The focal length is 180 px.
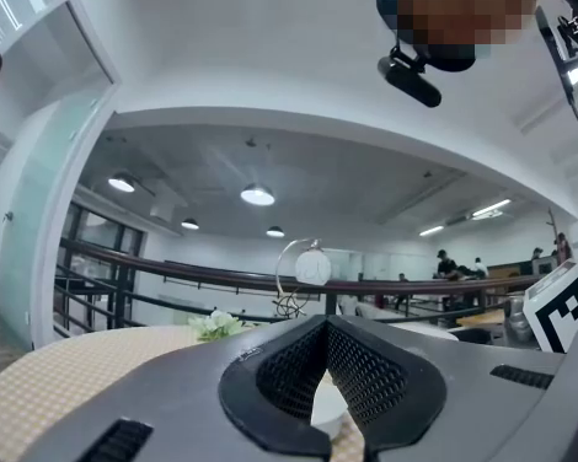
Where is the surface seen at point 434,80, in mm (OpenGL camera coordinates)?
(1753, 1934, -1496)

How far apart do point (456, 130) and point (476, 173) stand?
539 millimetres

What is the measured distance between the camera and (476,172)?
136.3 cm

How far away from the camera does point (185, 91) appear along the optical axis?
1.362m

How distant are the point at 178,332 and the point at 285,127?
1.512 m

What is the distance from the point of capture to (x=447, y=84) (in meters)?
1.482

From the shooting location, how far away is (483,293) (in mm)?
949

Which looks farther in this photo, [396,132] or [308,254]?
[396,132]

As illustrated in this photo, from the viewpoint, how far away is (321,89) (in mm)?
1378

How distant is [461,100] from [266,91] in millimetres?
2547

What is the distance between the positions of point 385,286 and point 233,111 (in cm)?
167.3

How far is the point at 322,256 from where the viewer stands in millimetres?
644

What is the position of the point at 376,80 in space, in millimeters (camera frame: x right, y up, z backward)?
(852, 1580, -1466)

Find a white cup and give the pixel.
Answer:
(325, 403)

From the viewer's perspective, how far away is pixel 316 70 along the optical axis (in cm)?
146.4

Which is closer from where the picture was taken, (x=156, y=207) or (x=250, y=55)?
(x=250, y=55)

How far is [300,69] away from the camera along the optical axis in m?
1.462

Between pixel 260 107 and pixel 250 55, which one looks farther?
pixel 250 55
